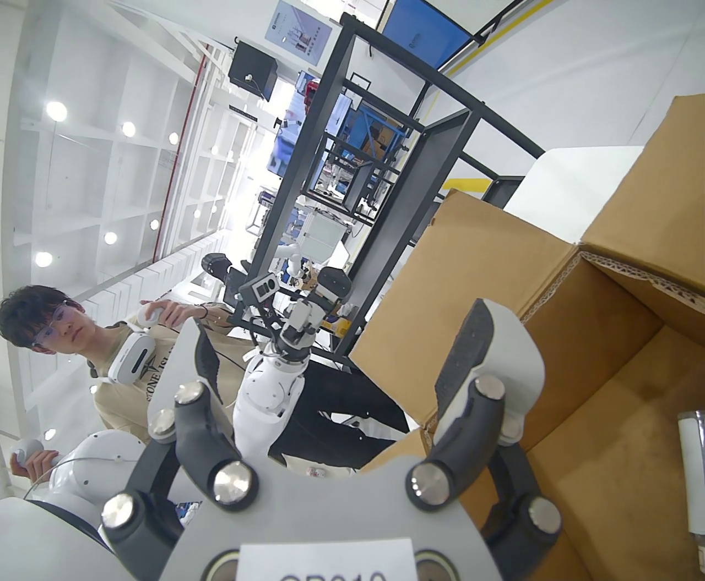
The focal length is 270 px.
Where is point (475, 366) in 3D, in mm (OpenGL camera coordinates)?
(37, -23, -78)

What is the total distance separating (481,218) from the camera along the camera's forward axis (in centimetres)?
24.8

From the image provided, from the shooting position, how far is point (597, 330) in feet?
0.796

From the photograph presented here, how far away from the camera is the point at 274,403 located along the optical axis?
47.2 centimetres

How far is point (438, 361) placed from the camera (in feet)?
0.874

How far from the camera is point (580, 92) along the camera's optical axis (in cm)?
127.3

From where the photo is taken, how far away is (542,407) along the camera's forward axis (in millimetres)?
280

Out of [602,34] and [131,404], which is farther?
[602,34]

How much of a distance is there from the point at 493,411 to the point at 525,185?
59.7 centimetres

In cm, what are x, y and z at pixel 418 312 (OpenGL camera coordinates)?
(7.1, -2.7, -27.6)

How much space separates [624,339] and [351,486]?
33.4 centimetres

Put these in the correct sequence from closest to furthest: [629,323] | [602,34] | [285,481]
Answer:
1. [285,481]
2. [629,323]
3. [602,34]

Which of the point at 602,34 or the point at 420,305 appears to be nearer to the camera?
the point at 420,305

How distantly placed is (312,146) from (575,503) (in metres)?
0.835

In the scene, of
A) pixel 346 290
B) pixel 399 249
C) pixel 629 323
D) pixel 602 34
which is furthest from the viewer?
pixel 602 34

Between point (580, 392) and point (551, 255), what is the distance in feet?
0.553

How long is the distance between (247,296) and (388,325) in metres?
0.237

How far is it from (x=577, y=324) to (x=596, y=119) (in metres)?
1.525

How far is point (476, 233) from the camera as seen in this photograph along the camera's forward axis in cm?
25.0

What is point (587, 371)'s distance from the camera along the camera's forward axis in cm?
26.4

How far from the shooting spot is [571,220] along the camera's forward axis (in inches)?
15.54

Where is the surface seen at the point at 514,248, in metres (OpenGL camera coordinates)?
(0.147, 0.035, -0.235)

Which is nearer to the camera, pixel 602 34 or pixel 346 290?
pixel 346 290
